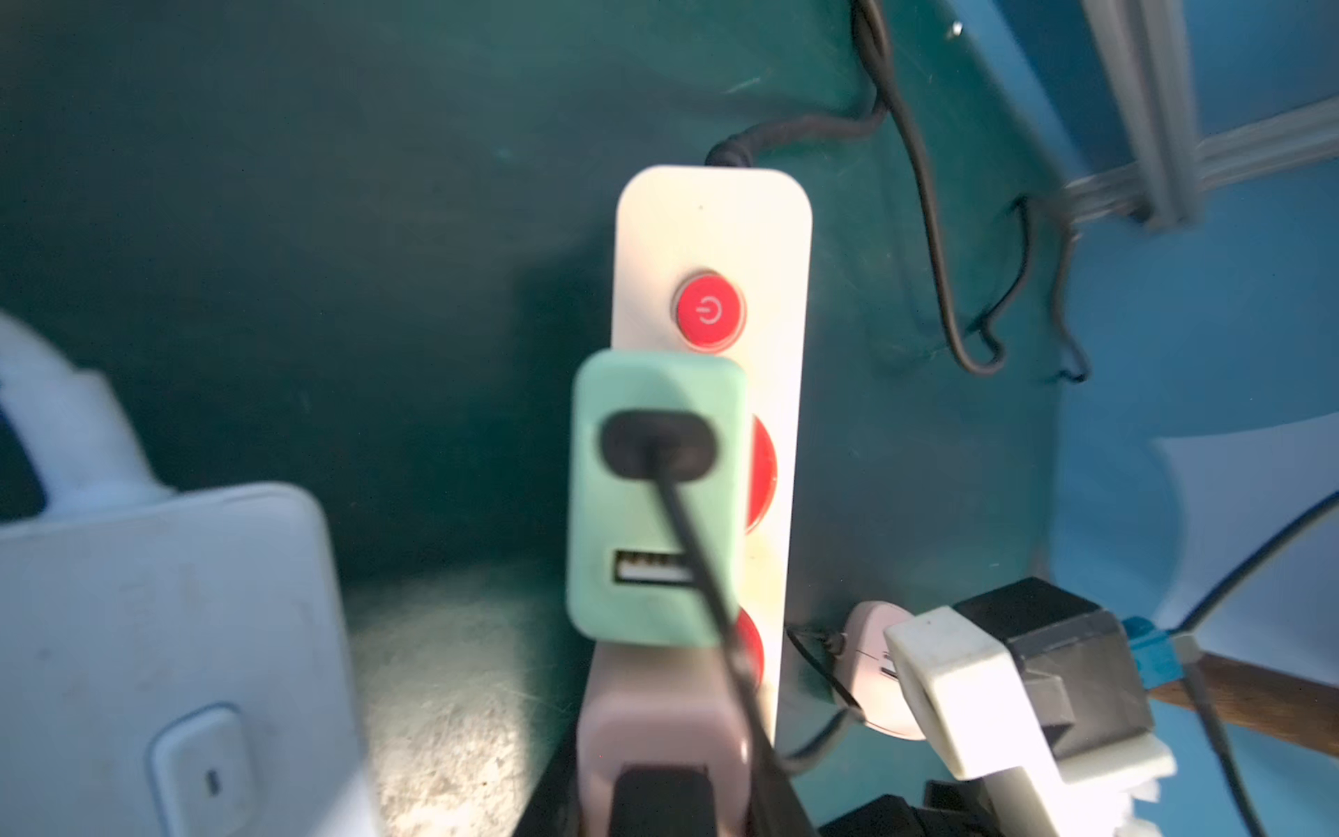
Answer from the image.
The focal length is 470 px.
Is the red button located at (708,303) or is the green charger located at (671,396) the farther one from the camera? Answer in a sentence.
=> Checking the red button located at (708,303) against the green charger located at (671,396), the farther from the camera turns out to be the red button.
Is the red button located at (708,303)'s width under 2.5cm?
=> yes
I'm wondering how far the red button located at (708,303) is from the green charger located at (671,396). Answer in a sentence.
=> The segment joining the green charger located at (671,396) and the red button located at (708,303) has a length of 37mm.
